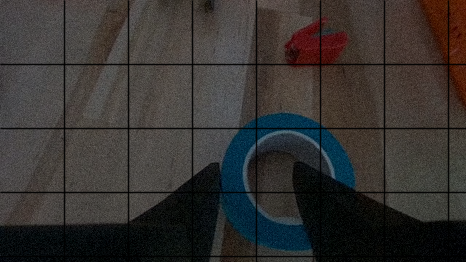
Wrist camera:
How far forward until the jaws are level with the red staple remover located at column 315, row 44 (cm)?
5.1 cm
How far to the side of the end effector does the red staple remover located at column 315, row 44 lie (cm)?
Right: 3.5 cm
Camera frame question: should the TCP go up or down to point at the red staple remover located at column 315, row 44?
Up
